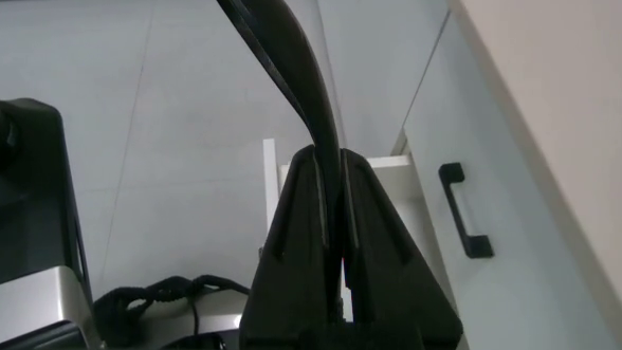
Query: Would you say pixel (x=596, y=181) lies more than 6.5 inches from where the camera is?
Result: Yes.
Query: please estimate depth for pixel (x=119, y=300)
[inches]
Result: 28.1
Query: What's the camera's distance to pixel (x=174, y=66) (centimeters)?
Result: 135.2
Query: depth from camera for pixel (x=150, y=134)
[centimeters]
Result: 120.6
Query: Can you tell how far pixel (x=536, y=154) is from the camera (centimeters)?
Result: 24.7
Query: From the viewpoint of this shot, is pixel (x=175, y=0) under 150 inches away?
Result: Yes.
